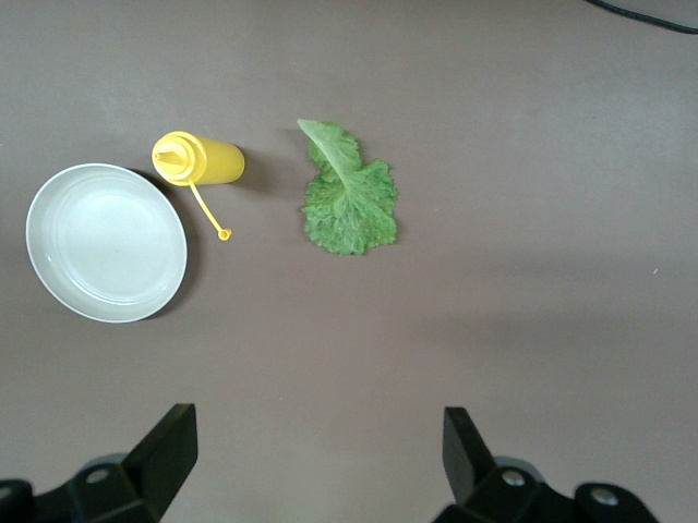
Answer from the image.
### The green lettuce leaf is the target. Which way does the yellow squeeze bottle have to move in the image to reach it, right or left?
Right.

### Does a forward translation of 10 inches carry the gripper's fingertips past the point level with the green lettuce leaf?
No.

